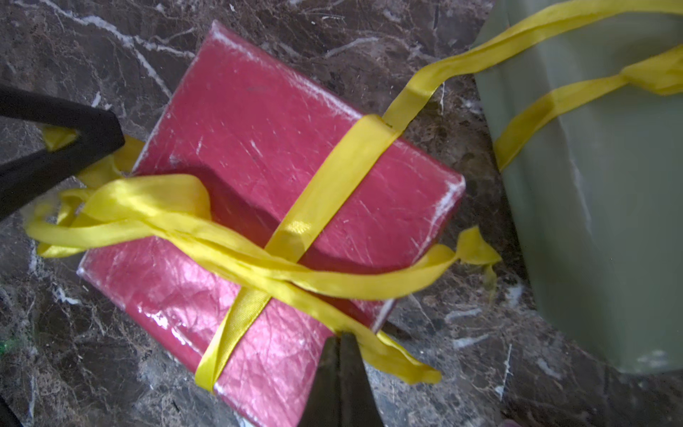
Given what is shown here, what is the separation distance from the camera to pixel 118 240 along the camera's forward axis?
0.099m

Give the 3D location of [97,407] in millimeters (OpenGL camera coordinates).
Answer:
(-203, -153, -201)

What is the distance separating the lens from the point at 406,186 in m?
0.096

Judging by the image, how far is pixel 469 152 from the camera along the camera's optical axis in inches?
6.52

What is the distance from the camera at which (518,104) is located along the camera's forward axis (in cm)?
12.1

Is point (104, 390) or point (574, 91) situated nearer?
point (574, 91)

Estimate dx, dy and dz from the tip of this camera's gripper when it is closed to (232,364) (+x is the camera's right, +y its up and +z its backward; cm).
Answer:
(-4.5, -0.9, -0.4)

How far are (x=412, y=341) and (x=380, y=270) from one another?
98 mm

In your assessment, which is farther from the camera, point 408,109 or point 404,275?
point 408,109

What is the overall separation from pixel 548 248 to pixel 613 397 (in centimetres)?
11.0

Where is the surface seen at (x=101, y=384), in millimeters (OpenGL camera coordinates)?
(-200, -135, -201)

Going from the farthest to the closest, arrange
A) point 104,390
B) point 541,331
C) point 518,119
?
1. point 104,390
2. point 541,331
3. point 518,119

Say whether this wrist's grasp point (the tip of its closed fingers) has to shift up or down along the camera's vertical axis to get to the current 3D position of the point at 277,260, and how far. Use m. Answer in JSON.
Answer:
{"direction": "up", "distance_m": 0.033}

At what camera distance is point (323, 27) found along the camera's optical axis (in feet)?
0.612

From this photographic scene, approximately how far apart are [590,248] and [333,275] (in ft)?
0.348

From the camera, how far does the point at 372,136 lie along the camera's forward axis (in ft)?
0.321

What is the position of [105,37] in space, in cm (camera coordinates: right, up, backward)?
(-21.4, 14.8, -21.8)

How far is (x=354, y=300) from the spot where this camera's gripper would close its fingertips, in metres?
0.019

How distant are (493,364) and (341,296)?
135mm

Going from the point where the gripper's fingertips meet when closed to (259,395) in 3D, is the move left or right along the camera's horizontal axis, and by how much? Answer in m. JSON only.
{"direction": "left", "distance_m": 0.033}

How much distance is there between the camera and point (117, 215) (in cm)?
9.7

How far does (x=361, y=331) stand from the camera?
9.2 cm

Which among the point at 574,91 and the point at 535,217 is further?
the point at 535,217

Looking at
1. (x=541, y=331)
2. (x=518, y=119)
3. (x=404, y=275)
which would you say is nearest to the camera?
(x=404, y=275)

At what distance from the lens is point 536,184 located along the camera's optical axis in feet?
0.391

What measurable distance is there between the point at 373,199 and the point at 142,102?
231 millimetres

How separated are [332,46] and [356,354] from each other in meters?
0.194
